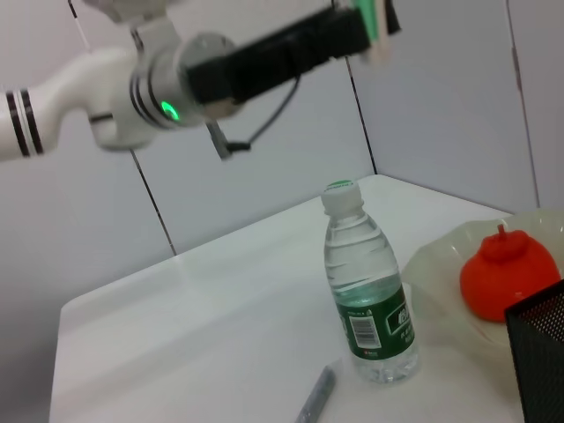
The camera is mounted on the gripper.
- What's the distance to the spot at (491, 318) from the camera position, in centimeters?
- around 49.1 centimeters
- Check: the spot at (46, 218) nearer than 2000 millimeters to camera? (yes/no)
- yes
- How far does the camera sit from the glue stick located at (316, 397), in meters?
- around 0.457 meters
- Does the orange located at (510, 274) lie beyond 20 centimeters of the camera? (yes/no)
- yes
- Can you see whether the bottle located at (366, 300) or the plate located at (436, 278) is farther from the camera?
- the plate
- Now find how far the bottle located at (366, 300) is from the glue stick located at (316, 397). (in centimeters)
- around 9.7 centimeters
